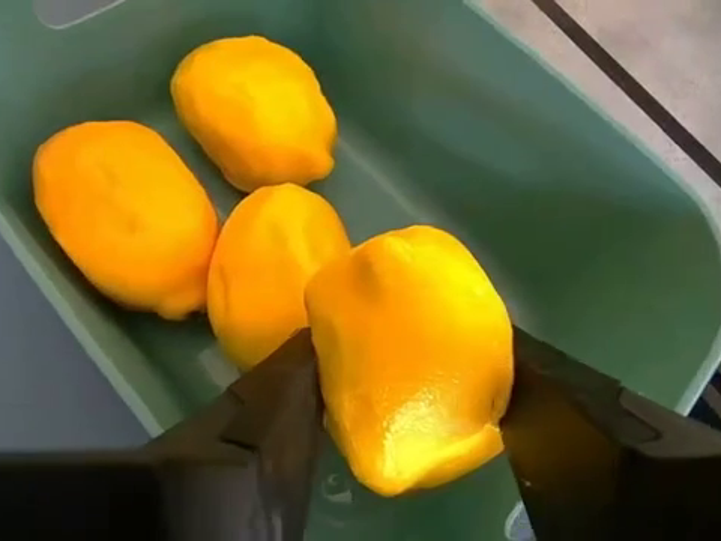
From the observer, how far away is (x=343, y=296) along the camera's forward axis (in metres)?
0.087

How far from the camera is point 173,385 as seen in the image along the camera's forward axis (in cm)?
15.9

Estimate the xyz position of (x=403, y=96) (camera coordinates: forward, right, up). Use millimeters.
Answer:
(185, 16, 66)

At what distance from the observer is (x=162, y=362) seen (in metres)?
0.161

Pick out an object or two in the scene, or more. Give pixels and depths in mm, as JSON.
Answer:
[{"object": "teal-green basket", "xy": [546, 196], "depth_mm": 162}]

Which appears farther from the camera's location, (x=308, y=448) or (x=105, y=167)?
(x=105, y=167)

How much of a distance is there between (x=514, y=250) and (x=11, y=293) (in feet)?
0.596

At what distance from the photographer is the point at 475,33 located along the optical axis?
149 mm

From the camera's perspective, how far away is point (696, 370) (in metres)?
0.111

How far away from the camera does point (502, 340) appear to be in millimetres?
86

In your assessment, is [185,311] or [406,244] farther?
[185,311]

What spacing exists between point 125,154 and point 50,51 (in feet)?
0.153

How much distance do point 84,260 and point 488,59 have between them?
0.444 feet

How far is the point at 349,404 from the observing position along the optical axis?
0.084 m

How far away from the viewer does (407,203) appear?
0.198m

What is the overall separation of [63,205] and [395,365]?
0.113 m

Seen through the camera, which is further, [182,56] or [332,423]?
[182,56]

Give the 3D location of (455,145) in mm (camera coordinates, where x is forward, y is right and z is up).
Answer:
(179, 35, 46)
